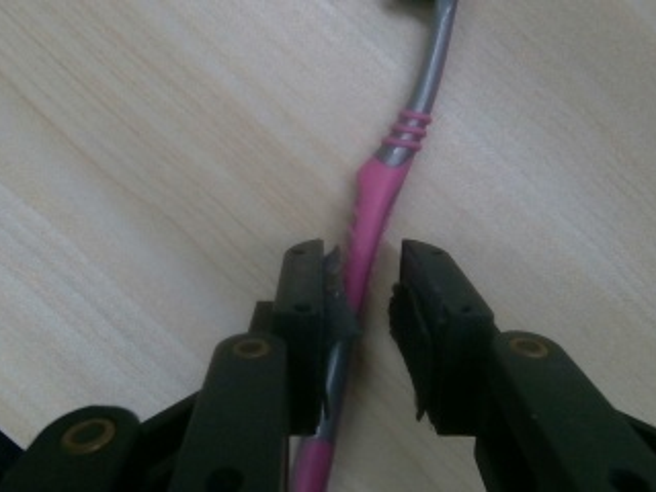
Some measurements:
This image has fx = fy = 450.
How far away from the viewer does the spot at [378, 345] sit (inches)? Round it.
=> 5
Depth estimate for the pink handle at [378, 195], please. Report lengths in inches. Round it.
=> 4
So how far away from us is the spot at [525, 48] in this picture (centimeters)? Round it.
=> 11
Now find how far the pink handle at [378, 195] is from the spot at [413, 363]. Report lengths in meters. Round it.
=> 0.04
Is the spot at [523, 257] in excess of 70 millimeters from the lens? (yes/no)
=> Yes.
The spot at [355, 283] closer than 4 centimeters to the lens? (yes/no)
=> No.
